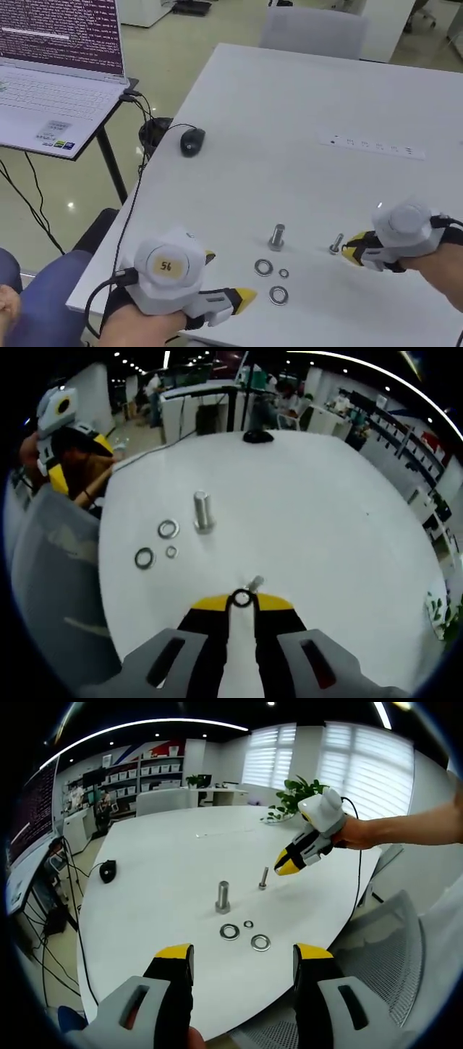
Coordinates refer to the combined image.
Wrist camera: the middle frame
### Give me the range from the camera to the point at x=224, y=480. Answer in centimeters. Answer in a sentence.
The point at x=224, y=480 is at a depth of 30.8 cm.

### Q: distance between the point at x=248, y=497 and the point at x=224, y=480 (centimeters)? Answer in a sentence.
Measured in 3D, the distance from the point at x=248, y=497 to the point at x=224, y=480 is 6.8 cm.

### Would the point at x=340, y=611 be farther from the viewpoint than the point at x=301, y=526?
no

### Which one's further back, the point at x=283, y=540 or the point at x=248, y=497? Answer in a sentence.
Comparing the point at x=283, y=540 with the point at x=248, y=497, the object at greater depth is the point at x=248, y=497.

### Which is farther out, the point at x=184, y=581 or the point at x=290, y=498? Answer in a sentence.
Of the point at x=184, y=581 and the point at x=290, y=498, the one with the larger depth is the point at x=290, y=498.

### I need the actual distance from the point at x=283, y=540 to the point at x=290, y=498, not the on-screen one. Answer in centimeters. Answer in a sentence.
The estimated distance from the point at x=290, y=498 to the point at x=283, y=540 is 10.4 cm.

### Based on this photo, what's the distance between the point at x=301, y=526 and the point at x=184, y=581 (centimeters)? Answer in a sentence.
Measured point to point, the point at x=301, y=526 and the point at x=184, y=581 are 20.9 cm apart.

